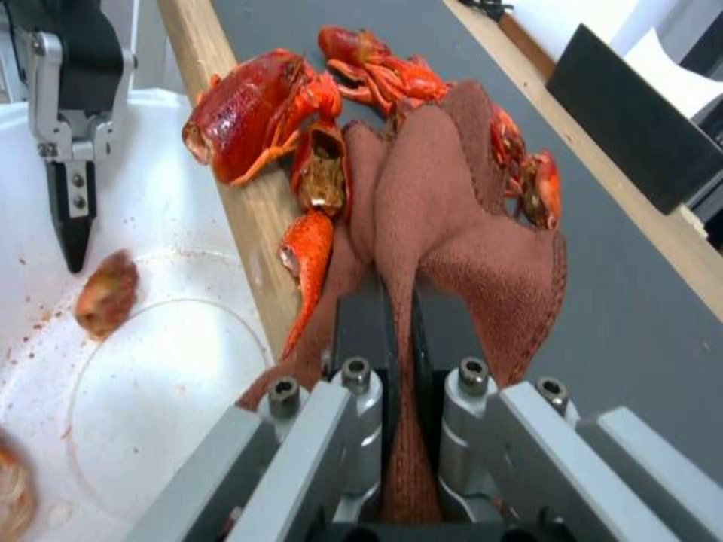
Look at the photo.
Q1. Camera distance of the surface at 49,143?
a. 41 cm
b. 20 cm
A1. b

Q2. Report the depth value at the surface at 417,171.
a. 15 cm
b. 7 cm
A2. a

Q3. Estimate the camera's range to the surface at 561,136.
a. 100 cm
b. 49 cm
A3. b

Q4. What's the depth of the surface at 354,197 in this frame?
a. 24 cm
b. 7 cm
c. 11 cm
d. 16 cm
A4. d

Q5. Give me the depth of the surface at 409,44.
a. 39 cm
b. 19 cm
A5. a

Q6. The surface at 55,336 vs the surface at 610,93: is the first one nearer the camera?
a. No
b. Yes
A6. b

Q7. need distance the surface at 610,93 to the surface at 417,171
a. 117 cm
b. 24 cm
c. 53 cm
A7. c

